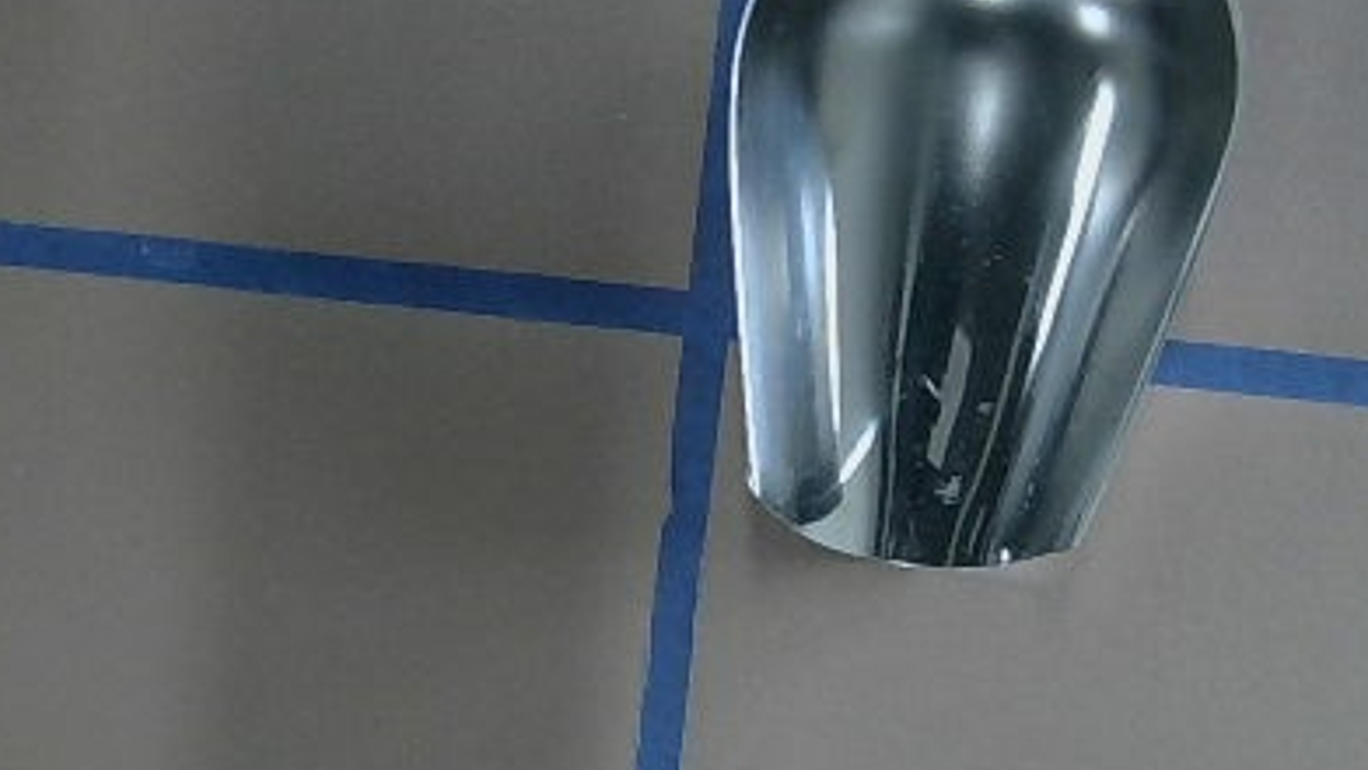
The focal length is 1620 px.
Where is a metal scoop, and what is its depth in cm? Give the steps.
Pixel: (988, 215)
Edges: (732, 92), (1236, 92)
Size in the image = 1236 - 732 = 504 px
Real size ≈ 9.6 cm
Distance = focal length · real size / size in the image = 1620 · 9.6 / 504 = 30.9 cm
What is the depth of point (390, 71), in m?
0.357
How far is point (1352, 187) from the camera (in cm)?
34.6
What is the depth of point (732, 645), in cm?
35.7
